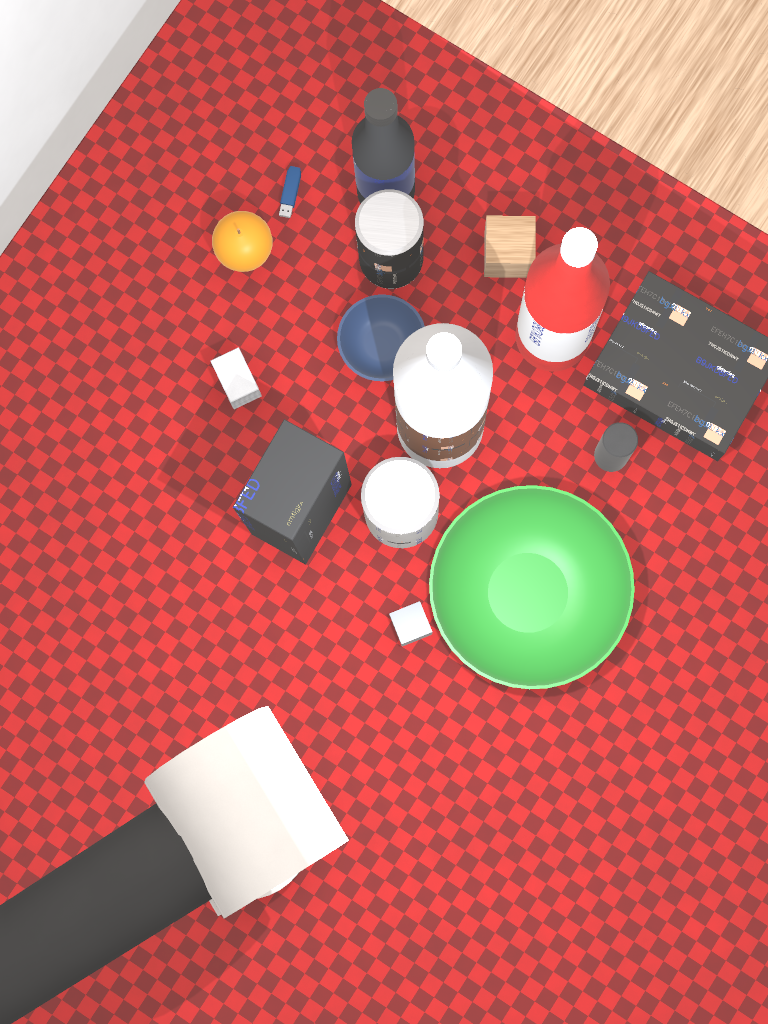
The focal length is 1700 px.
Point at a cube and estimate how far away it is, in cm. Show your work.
Location: (410, 623)
Opposite edges: (404, 607), (417, 639)
Size in the image = √((417 − 404)² + (639 − 607)²) = 35 px
Real size ≈ 3.3 cm
Depth = focal length × real size / size in the image = 1700 × 3.3 / 35 = 160.3 cm
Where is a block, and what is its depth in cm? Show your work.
Location: (509, 246)
Opposite edges: (510, 216), (510, 277)
Size in the image = 277 − 216 = 61 px
Real size ≈ 6.3 cm
Depth = focal length × real size / size in the image = 1700 × 6.3 / 61 = 175.6 cm
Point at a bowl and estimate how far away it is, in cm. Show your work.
Location: (376, 334)
Opposite edges: (353, 371), (397, 298)
Size in the image = √((397 − 353)² + (371 − 298)²) = 85 px
Real size ≈ 8.8 cm
Depth = focal length × real size / size in the image = 1700 × 8.8 / 85 = 176.0 cm
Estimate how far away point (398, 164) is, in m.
1.619
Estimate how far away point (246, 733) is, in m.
1.063
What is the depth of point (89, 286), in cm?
175.4
